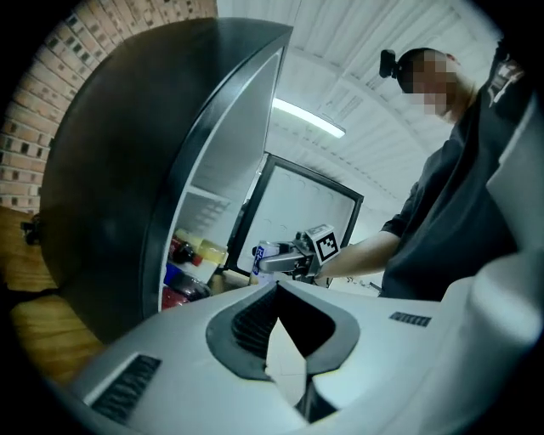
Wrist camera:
Q1. Is the spot at pixel (341, 255) less than 50 cm away from where the picture was taken? Answer yes or no.
A1. Yes.

Q2. Is the spot at pixel (220, 172) less than 20 cm away from where the picture was taken? Answer yes or no.
A2. No.

Q3. Is the spot at pixel (178, 275) less than 40 cm away from where the picture was taken? Answer yes or no.
A3. Yes.

Q4. Is the spot at pixel (325, 153) less than 600 cm away from where the picture was taken? Answer yes or no.
A4. Yes.

Q5. Is the spot at pixel (205, 229) less than 90 cm away from where the picture was taken? Answer yes or no.
A5. Yes.

Q6. Is the spot at pixel (235, 169) less than 30 cm away from where the picture was taken? Answer yes or no.
A6. No.

